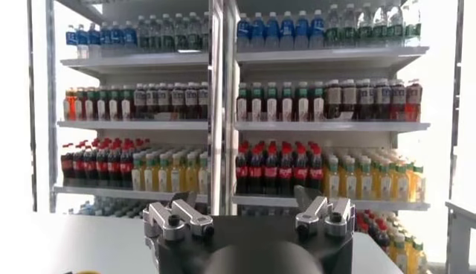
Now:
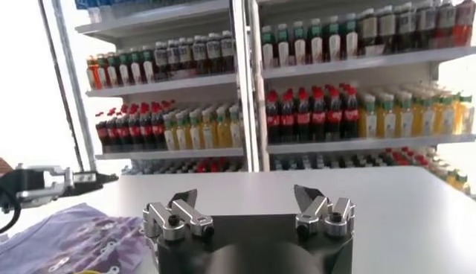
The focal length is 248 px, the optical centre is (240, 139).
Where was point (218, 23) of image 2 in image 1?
[199, 74]
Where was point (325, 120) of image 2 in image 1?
[291, 176]
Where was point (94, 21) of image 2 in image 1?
[80, 57]
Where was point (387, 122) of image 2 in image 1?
[349, 184]
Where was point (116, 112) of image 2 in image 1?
[86, 145]
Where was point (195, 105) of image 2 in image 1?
[168, 147]
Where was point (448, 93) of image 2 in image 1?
[403, 162]
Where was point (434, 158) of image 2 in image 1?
[394, 222]
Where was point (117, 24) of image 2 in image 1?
[103, 63]
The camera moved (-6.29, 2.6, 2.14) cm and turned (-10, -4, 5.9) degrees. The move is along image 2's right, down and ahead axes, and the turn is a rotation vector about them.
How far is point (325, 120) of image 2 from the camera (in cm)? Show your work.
Match in image 1: (291, 176)
Lens distortion: small
Corrected for the turn = (291, 176) rotated by (10, 4, -5.9) degrees = (310, 126)
Parallax in x = 310 - 325 = -15 px
Pixels from centre = 310 - 240 = 70 px
Depth = (focal length * move right - pixels from centre * move ahead) / parallax = (248 * (-6.29) - 70 * 2.14) / (-15) = (-1559.92 - 149.8) / (-15) = -1709.72 / (-15) = 114.0 cm
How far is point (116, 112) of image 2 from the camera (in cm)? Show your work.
Match in image 1: (86, 145)
Lens distortion: small
Corrected for the turn = (86, 145) rotated by (10, 4, -5.9) degrees = (107, 117)
Parallax in x = 107 - 116 = -9 px, too small to triangulate
Estimated depth ~ 143.4 cm
